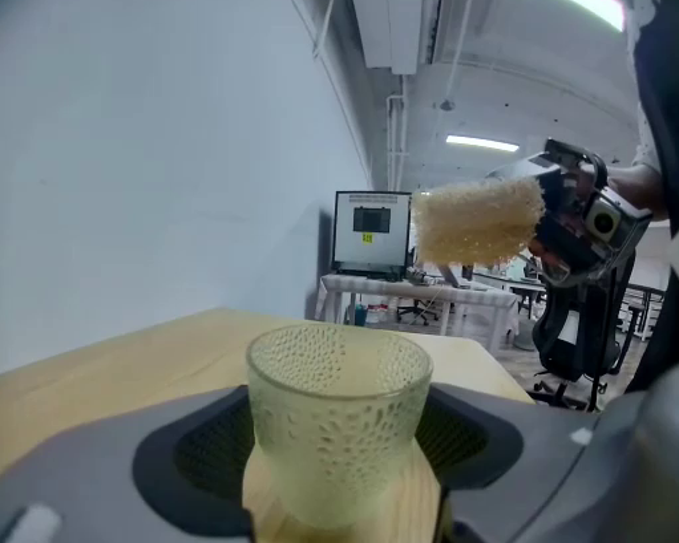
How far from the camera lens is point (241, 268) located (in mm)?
573

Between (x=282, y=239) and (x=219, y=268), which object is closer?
(x=219, y=268)

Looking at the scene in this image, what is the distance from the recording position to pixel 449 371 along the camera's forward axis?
0.240m

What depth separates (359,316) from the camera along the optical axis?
215.5cm

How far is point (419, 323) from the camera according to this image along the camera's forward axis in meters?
2.649

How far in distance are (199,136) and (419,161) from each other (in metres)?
5.422

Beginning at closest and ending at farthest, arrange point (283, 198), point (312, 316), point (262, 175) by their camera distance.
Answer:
point (262, 175) < point (283, 198) < point (312, 316)

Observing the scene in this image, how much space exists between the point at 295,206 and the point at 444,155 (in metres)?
5.054

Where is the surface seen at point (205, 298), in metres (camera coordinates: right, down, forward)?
(-0.337, 0.063, 0.441)

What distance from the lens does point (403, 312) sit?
291.3 centimetres

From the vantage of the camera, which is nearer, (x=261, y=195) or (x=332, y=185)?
(x=261, y=195)

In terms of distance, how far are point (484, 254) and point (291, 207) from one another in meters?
0.847

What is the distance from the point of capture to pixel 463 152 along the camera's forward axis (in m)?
3.978

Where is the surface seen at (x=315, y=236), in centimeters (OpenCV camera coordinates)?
(-14.0, -20.5, 116.7)

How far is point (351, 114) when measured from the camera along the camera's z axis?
1.854 meters

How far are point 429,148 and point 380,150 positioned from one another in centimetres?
123.0

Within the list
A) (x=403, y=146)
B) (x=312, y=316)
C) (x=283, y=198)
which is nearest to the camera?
(x=283, y=198)

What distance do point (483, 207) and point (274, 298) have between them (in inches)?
30.28

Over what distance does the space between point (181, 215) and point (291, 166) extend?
58.5cm

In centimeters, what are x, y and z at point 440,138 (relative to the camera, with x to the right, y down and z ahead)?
(216.5, -288.6, 366.9)

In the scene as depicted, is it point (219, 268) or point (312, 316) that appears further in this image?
point (312, 316)

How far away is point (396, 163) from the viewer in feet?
12.323

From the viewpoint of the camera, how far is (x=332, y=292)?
3.395ft
